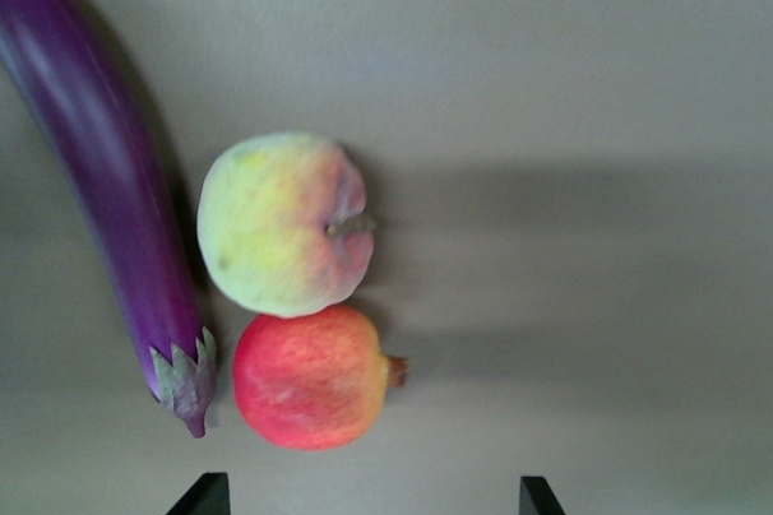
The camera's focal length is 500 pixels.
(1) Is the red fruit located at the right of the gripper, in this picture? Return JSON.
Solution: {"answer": false}
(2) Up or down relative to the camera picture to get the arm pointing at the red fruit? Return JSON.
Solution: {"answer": "up"}
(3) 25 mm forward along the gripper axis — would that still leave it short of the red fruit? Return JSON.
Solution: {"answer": true}
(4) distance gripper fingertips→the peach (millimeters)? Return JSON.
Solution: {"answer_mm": 97}
